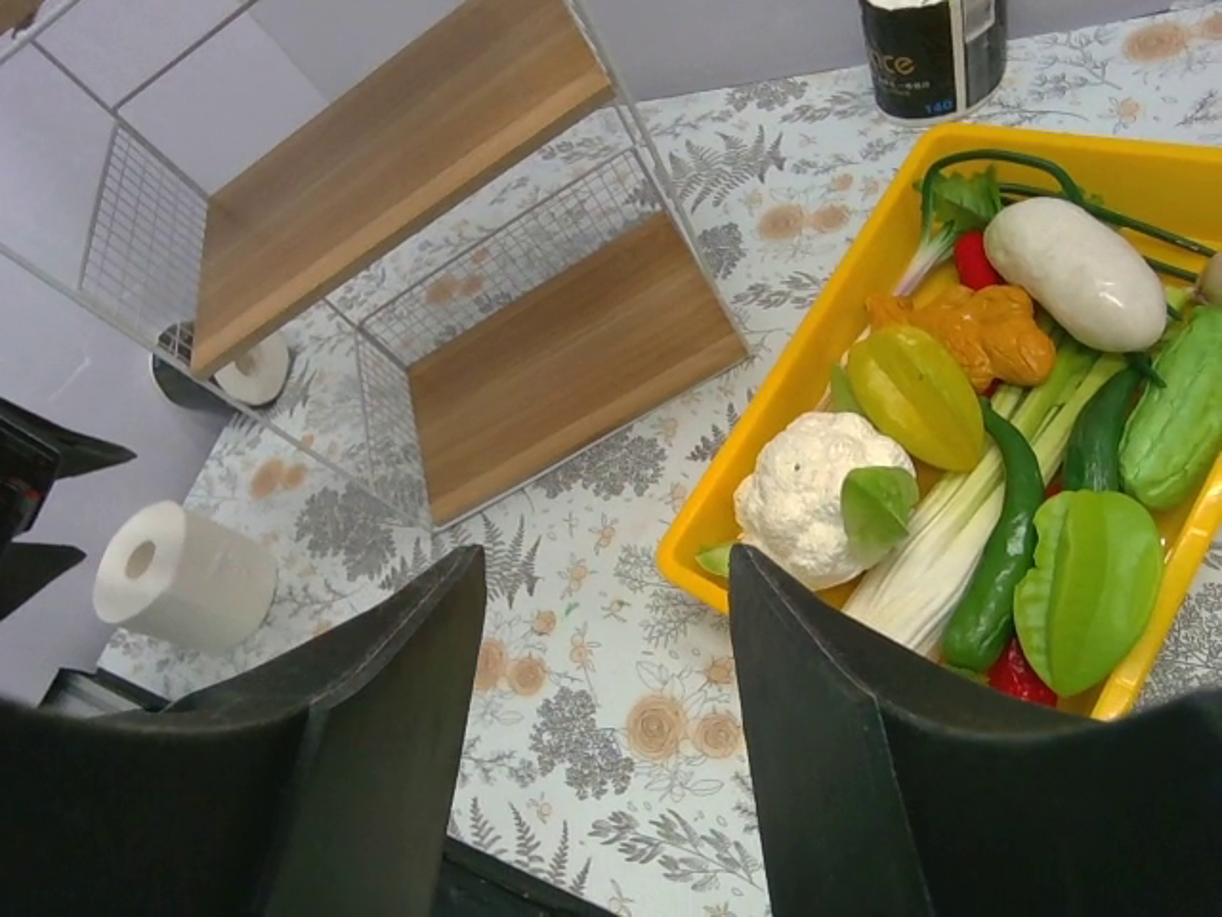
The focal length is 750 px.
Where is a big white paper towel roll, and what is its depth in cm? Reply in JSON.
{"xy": [184, 581], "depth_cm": 60.9}
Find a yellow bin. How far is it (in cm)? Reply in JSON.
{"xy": [1159, 182], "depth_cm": 44.5}
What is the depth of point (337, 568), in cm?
66.7
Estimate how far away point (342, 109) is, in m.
0.50
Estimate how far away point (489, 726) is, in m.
0.53
